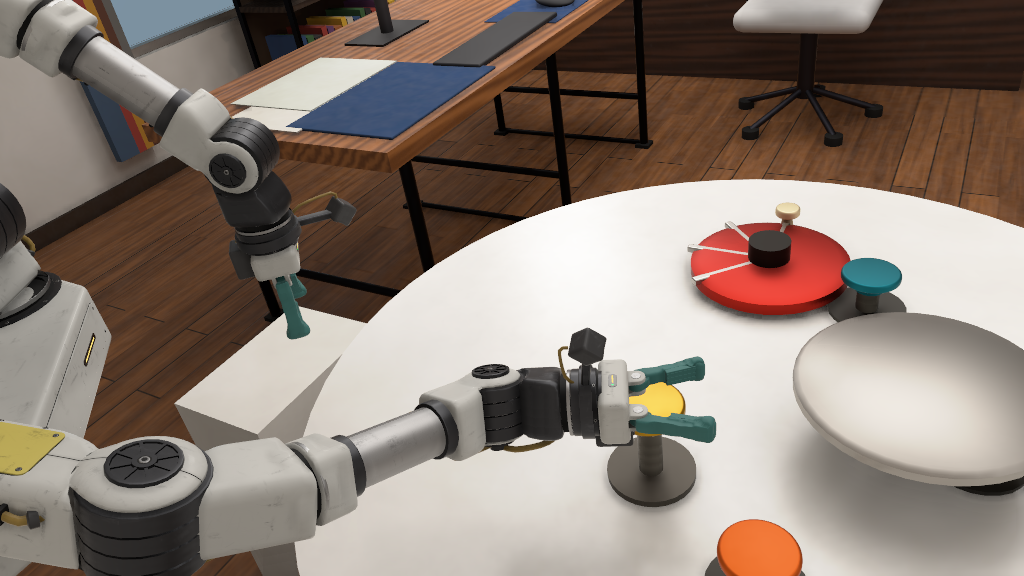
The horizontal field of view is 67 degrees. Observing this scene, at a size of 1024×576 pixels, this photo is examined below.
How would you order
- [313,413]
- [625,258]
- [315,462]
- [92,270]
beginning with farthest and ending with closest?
1. [92,270]
2. [625,258]
3. [313,413]
4. [315,462]

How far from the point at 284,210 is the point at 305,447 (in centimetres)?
31.2

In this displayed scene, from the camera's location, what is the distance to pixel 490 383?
71.7 centimetres

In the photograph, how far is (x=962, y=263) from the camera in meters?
1.076

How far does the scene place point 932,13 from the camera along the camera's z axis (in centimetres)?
324.4

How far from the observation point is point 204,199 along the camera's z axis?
349.1 cm

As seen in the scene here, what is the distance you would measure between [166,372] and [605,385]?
6.820 feet

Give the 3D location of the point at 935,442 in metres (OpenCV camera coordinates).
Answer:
(0.392, 0.143, 0.711)

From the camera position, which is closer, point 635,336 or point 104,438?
point 635,336

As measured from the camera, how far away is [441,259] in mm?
2760

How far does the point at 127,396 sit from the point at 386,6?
1.469m

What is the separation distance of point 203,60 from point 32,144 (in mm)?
953

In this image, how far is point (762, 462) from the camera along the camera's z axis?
2.735 feet

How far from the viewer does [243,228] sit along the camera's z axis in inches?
31.91

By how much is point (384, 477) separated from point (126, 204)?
341.9cm

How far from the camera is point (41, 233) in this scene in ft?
10.784

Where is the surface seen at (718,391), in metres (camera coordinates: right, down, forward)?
(0.251, 0.126, 0.933)

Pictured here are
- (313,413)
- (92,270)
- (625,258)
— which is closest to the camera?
(313,413)

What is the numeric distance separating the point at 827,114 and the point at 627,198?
2.342m

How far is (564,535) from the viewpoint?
79.1 cm

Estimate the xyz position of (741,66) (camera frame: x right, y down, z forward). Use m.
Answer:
(1.122, -1.083, 3.762)

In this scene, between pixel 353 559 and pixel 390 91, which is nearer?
pixel 353 559

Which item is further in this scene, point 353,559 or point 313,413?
point 313,413
